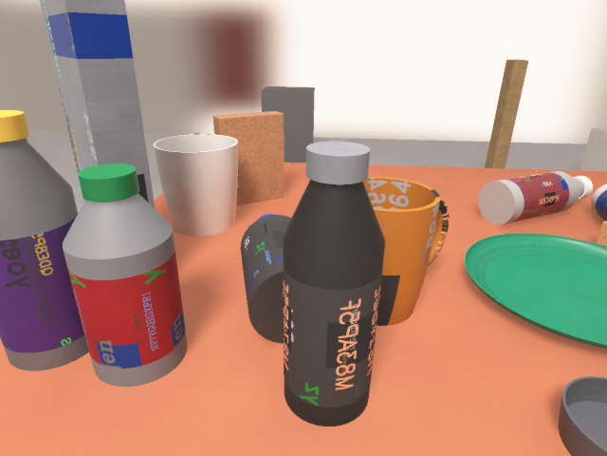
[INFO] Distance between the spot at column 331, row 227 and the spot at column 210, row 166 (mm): 264
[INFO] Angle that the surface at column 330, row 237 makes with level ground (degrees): 66
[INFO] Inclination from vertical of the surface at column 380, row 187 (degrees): 0
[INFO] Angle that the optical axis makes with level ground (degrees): 24
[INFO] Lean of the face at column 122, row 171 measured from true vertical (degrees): 88
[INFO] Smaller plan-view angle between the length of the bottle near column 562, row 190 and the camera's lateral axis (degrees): 24
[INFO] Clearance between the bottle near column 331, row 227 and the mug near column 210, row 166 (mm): 218
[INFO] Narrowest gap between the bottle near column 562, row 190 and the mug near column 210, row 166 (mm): 298
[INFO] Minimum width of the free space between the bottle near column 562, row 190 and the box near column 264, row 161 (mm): 253
